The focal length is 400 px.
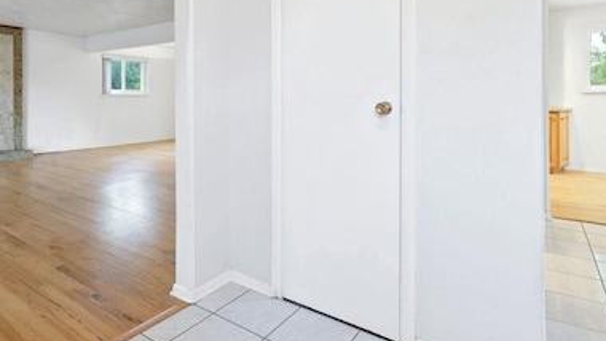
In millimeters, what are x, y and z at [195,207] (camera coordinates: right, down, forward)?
(-557, 188, 1959)

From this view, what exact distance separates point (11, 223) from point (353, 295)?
9.46 feet

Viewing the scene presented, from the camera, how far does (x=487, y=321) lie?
151 cm

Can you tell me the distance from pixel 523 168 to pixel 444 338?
699mm

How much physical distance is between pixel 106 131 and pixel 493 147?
863 centimetres

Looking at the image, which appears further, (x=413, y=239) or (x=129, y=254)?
(x=129, y=254)

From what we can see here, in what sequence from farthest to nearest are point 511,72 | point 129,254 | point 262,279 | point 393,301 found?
point 129,254 > point 262,279 > point 393,301 > point 511,72

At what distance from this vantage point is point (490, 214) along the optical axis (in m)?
1.47

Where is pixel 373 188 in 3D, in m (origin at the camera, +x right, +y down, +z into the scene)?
(0.28, 0.07, 1.71)

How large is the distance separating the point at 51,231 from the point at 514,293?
3.03 meters

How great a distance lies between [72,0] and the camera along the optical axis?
5055 millimetres

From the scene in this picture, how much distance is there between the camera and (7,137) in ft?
21.7

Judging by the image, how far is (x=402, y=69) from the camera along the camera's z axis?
5.21 feet

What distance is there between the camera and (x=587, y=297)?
224cm

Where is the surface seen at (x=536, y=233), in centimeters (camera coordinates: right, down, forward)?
(75, 20, 140)

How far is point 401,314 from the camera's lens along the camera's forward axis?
168 cm

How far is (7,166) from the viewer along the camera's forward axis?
19.0 feet

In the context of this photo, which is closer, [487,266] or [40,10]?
[487,266]

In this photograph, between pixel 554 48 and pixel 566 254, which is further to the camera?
pixel 554 48

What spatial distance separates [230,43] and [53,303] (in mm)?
1591

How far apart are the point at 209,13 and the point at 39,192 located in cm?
352

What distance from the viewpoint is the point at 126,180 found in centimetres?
496

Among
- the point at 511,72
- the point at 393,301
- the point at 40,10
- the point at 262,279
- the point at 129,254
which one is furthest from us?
the point at 40,10
